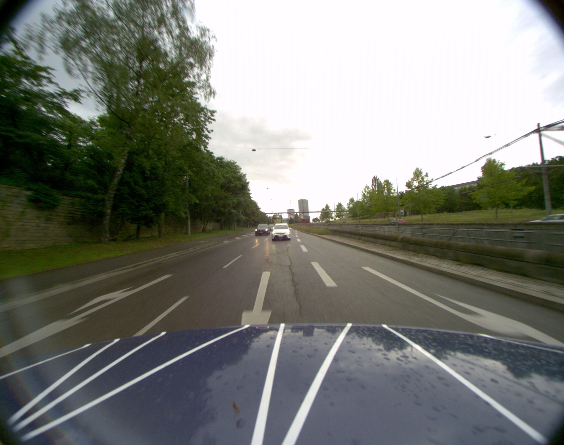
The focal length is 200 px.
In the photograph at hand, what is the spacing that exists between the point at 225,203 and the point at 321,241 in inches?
773

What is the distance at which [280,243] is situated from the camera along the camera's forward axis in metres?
15.8

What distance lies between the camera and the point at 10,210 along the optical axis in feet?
31.4

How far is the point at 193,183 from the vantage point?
21.6 metres

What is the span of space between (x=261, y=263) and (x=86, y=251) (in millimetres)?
10300

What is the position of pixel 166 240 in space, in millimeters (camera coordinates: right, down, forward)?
(-10624, 1445, 18062)

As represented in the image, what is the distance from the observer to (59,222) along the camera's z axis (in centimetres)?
1173

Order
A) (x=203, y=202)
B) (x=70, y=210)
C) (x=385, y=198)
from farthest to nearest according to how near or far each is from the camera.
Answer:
(x=385, y=198) > (x=203, y=202) > (x=70, y=210)

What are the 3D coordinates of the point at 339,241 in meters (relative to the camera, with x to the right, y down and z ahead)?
(4.07, 1.20, 14.40)

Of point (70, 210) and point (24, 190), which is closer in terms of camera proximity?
point (24, 190)

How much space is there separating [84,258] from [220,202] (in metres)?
21.2

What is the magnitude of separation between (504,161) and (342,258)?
3932cm

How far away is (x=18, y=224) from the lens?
388 inches

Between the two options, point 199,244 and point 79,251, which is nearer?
point 79,251

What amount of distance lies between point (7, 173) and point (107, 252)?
590 cm

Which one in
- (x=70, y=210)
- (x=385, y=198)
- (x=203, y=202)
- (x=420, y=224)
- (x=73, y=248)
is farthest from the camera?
(x=385, y=198)

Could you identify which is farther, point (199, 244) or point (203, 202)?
point (203, 202)

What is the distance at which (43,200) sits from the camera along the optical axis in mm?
10516

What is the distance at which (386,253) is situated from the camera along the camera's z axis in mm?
8639

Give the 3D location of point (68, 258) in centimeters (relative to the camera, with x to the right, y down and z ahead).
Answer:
(-1008, 159, 932)

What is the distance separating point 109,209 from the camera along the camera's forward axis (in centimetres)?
1246

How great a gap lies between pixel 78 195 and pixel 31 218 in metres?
2.94

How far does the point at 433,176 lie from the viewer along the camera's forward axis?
44868 millimetres
